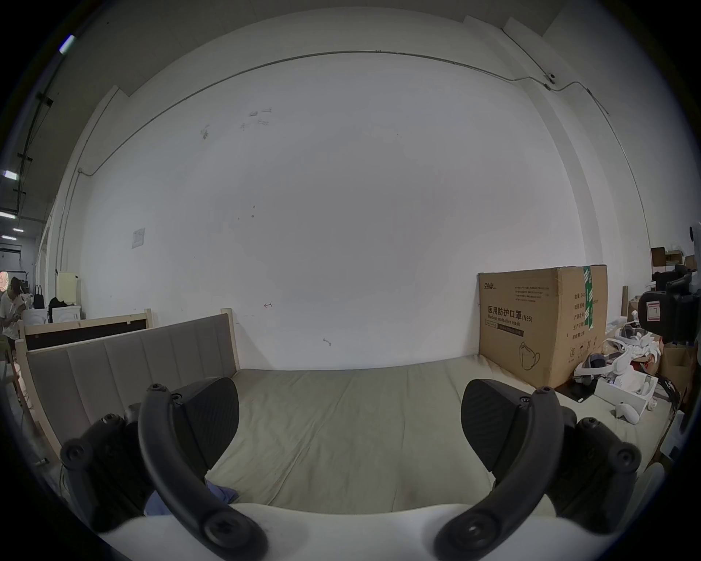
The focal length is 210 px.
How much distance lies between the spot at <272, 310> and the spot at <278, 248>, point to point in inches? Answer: 14.2
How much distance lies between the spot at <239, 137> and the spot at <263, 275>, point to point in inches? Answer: 43.2
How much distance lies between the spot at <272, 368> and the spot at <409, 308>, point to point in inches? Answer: 35.1
